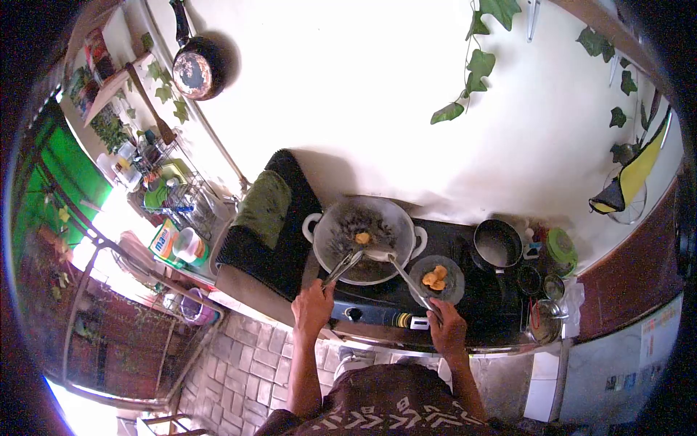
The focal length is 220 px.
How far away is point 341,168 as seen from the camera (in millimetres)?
740

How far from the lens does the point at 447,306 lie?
47.6 centimetres

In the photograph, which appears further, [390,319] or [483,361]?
[483,361]

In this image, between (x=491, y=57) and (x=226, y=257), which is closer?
(x=491, y=57)

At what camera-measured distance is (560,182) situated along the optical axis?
538 millimetres

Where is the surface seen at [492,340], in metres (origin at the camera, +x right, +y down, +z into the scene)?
(0.588, 0.484, 0.706)

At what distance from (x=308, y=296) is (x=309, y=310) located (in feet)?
0.119

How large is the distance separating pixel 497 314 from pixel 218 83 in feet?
3.698

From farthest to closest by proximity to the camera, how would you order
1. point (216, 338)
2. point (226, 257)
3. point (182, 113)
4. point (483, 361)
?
point (216, 338), point (483, 361), point (182, 113), point (226, 257)

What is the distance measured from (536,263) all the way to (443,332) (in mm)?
506

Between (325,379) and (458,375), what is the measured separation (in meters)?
1.114

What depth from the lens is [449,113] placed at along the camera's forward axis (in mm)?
371

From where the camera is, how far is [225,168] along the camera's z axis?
2.945 feet

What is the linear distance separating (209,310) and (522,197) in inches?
80.68

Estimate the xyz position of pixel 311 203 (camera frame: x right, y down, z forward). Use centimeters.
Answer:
(-13.5, -6.9, 73.5)

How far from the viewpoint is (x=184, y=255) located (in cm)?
81.1

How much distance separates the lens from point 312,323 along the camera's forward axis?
1.404 ft

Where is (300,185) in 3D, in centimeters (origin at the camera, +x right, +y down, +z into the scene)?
(-16.7, -13.1, 71.4)

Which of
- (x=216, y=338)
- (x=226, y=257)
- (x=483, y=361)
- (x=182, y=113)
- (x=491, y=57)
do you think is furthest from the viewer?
(x=216, y=338)

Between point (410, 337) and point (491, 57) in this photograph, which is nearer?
point (491, 57)

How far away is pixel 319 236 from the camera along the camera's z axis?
28.99 inches

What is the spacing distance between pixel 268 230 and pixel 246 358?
4.659ft

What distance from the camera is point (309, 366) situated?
0.397 m
